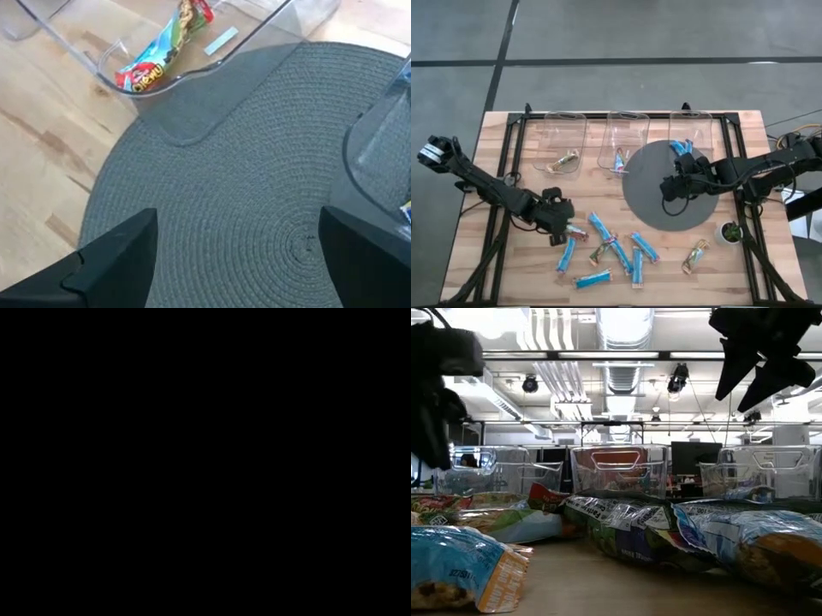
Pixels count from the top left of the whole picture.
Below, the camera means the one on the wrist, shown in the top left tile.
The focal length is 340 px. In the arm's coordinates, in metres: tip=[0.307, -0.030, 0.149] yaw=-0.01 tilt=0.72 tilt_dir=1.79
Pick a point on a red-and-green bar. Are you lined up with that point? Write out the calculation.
Red-and-green bar: at (160, 49)
Where the gripper would land if it went straight down: (269, 260)
Gap right in the picture ≈ -0.089 m
Gap up in the picture ≈ 0.185 m
Picture right, in the arm's axes = (cos(yaw), sin(yaw)) = (cos(-0.01), sin(-0.01)) = (1.000, -0.010)
Picture up, in the arm's axes = (-sin(yaw), cos(yaw)) = (0.010, 1.000)
Move = gap right · picture right + gap up · picture up = -0.089 · (1.000, -0.010) + 0.185 · (0.010, 1.000) = (-0.087, 0.186) m
Target = tip + move = (0.307, -0.030) + (-0.087, 0.186) = (0.220, 0.156) m
Length of the move = √((-0.087)² + 0.186²) = 0.205 m
Lined up (within 0.02 m)? 0.205 ≥ 0.02, so no
